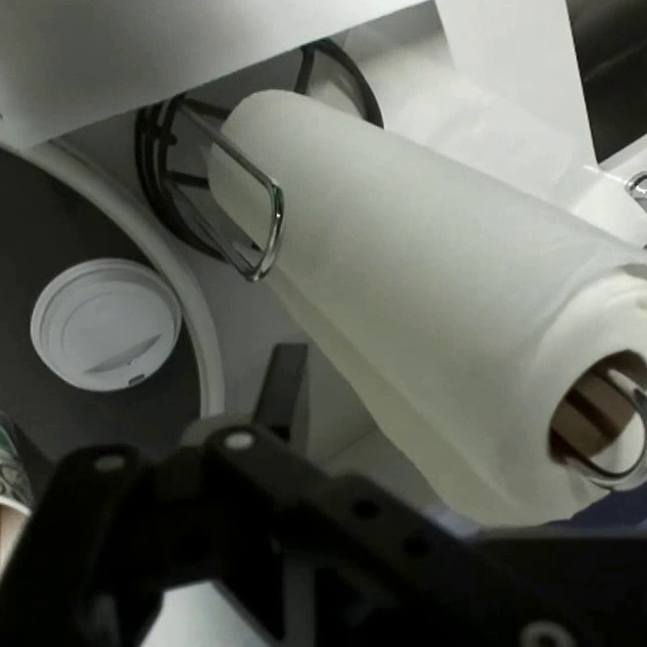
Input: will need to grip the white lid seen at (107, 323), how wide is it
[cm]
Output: 9.0 centimetres
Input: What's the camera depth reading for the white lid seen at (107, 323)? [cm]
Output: 45.4 centimetres
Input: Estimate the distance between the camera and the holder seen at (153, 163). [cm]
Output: 44.7 centimetres
